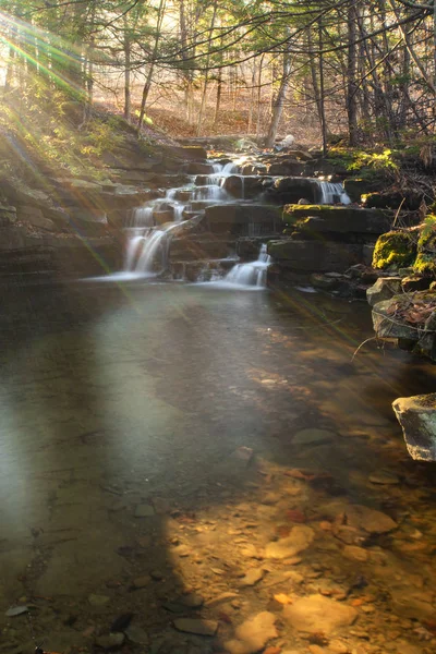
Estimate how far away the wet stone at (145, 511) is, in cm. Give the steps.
Opposite edges: (134, 510), (154, 510)
Physical size ≈ 14.6 cm
Size in the image = 154 - 134 = 20 px
Focal length ≈ 500 px
Distance from the camera = focal length * physical size / size in the image = 500 * 14.6 / 20 = 365.0 cm
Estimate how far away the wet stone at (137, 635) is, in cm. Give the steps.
Opposite edges: (125, 635), (147, 635)
Physical size ≈ 11.3 cm
Size in the image = 147 - 125 = 22 px
Distance from the camera = focal length * physical size / size in the image = 500 * 11.3 / 22 = 256.8 cm
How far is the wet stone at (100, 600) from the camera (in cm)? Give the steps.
Opposite edges: (88, 599), (109, 602)
Physical size ≈ 12.0 cm
Size in the image = sqrt((109 - 88)^2 + (602 - 599)^2) = 21 px
Distance from the camera = focal length * physical size / size in the image = 500 * 12.0 / 21 = 285.7 cm
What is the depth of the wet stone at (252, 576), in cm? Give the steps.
Opposite edges: (242, 585), (262, 568)
Physical size ≈ 15.8 cm
Size in the image = sqrt((262 - 242)^2 + (585 - 568)^2) = 26 px
Distance from the camera = focal length * physical size / size in the image = 500 * 15.8 / 26 = 303.8 cm
